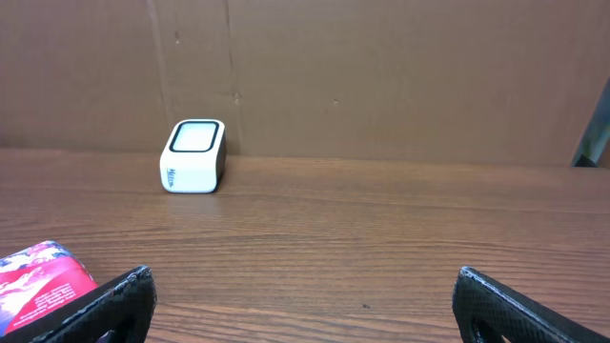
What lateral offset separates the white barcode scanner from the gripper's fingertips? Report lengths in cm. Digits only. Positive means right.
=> -17
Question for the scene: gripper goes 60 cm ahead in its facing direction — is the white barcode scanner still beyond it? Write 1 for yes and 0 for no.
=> 0
